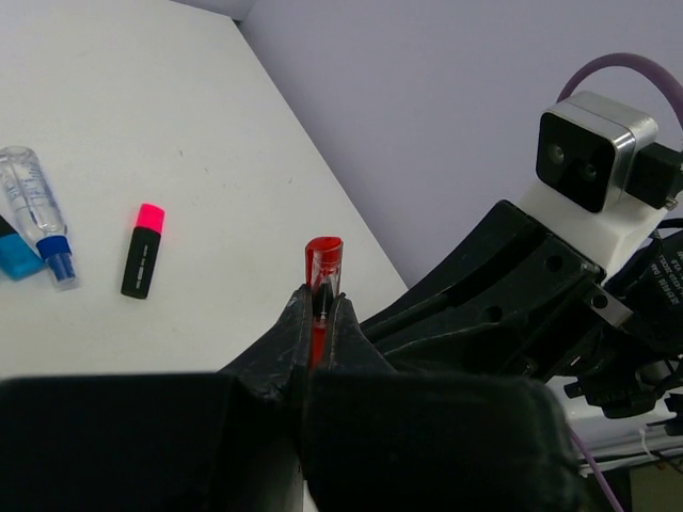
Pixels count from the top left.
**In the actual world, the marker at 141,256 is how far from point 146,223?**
Straight-line distance, the marker at 141,256 to point 146,223: 4.0 cm.

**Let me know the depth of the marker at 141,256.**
The distance from the camera to the marker at 141,256 is 40.6 cm.

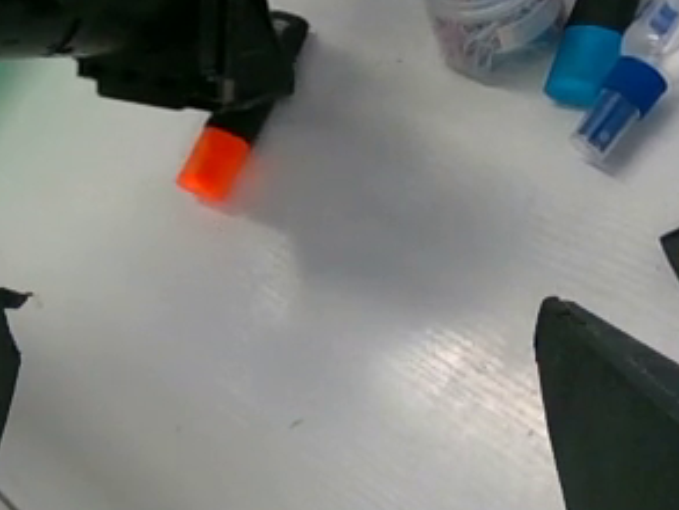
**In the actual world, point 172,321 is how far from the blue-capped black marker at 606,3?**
Straight-line distance, point 172,321 to the blue-capped black marker at 606,3: 24.5 cm.

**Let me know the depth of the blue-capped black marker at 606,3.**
The distance from the camera to the blue-capped black marker at 606,3 is 39.4 cm.

